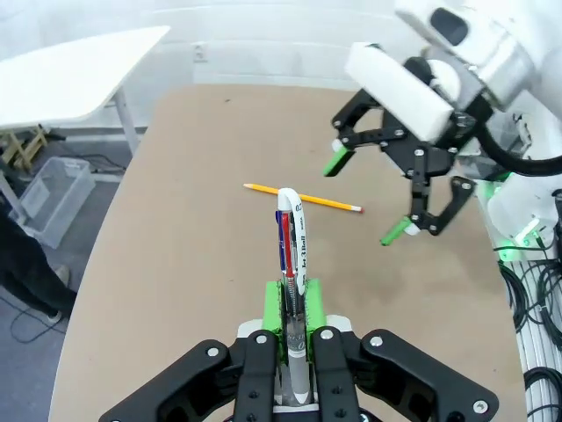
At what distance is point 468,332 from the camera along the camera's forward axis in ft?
1.106

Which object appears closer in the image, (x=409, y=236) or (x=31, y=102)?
(x=409, y=236)

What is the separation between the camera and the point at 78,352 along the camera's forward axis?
0.303 m

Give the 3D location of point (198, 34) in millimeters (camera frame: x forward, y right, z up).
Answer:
(1464, -433, 957)

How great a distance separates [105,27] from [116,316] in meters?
1.790

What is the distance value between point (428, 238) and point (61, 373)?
520mm

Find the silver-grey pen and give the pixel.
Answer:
[291, 250]

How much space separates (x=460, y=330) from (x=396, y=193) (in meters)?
0.227

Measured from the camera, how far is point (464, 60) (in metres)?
0.183

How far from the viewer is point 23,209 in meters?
1.302

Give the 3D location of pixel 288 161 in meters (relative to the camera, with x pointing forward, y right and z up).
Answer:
(0.506, 0.013, 0.087)

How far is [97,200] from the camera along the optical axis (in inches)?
61.46

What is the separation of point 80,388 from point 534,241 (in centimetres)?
85.8

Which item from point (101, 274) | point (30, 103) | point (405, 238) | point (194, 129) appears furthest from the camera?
point (30, 103)

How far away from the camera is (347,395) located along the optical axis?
2.92 inches

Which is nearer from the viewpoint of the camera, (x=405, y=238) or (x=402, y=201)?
(x=405, y=238)

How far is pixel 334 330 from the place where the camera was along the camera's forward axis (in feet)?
0.343

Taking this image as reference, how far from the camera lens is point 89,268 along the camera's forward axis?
374 millimetres
